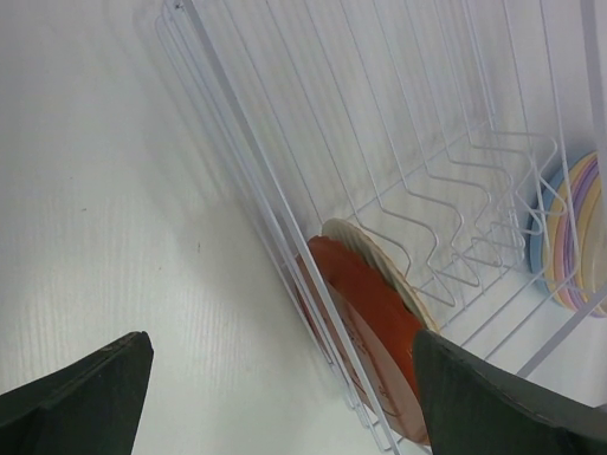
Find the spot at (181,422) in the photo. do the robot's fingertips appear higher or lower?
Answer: higher
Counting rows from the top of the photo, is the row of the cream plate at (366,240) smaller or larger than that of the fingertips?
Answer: smaller
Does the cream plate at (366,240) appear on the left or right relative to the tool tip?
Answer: right
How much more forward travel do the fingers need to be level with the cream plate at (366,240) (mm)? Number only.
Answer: 123
